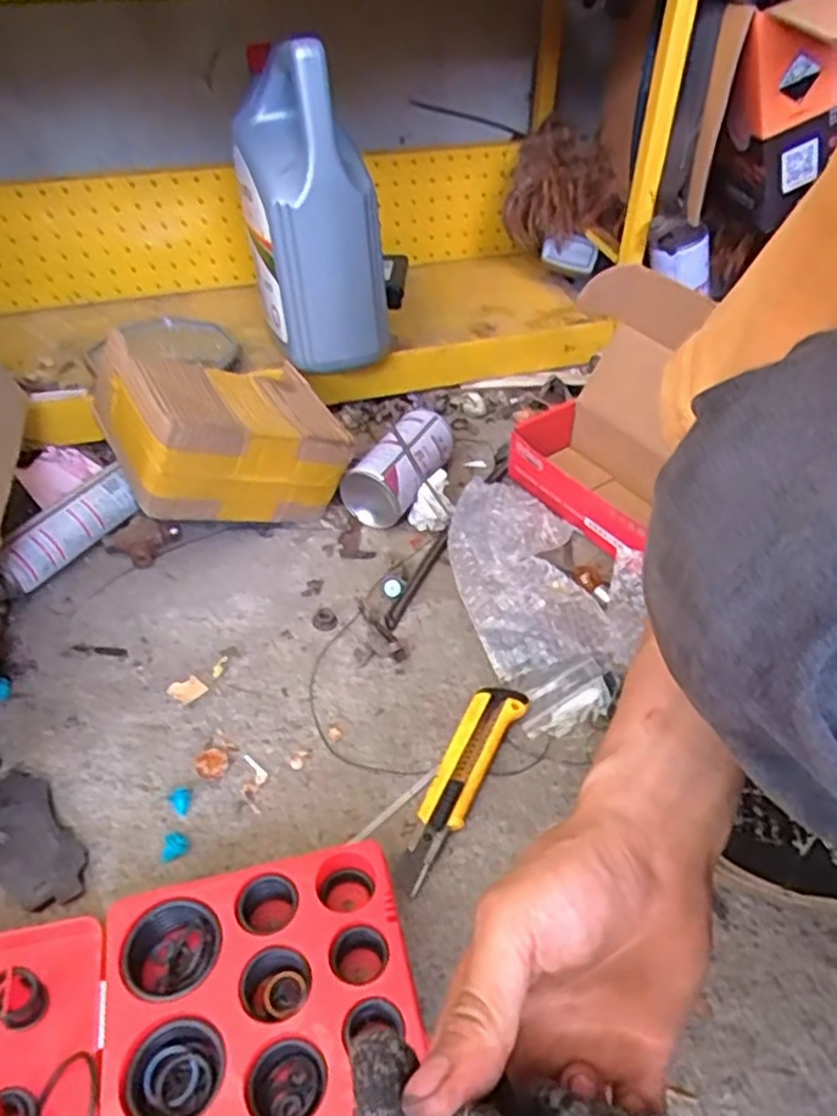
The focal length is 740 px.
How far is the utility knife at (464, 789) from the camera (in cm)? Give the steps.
Opposite edges: (516, 690), (405, 892)
True size parallel to the image plane ≈ 16.4 cm
Apparent size = √((516 - 405)² + (892 - 690)²) = 230 px
Depth = focal length × true size / apparent size = 740 × 16.4 / 230 = 52.8 cm
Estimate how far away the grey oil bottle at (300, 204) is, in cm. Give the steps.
Opposite edges: (278, 43), (344, 372)
True size parallel to the image plane ≈ 34.1 cm
Apparent size = √((344 - 278)² + (372 - 43)²) = 336 px
Depth = focal length × true size / apparent size = 740 × 34.1 / 336 = 75.1 cm
